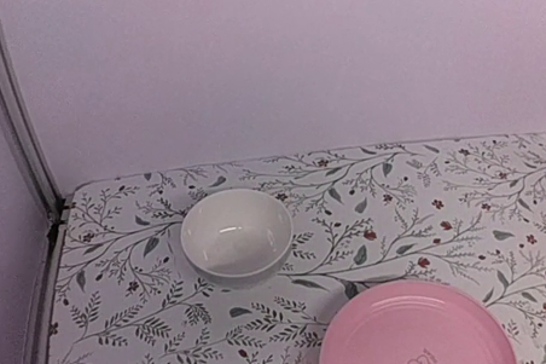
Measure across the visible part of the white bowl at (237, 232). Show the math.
Actual size ≈ 11.5 cm
Edges: (180, 234), (291, 234)
Size in the image = 291 − 180 = 111 px
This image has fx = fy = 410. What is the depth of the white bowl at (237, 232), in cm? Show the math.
Depth = focal length × actual size / size in the image = 410 × 11.5 / 111 = 42.5 cm
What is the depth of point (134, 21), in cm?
39.9
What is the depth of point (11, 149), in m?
0.414
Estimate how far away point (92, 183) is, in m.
0.524
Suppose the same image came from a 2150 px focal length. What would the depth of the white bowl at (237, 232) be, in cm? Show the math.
Depth = focal length × actual size / size in the image = 2150 × 11.5 / 111 = 222.7 cm
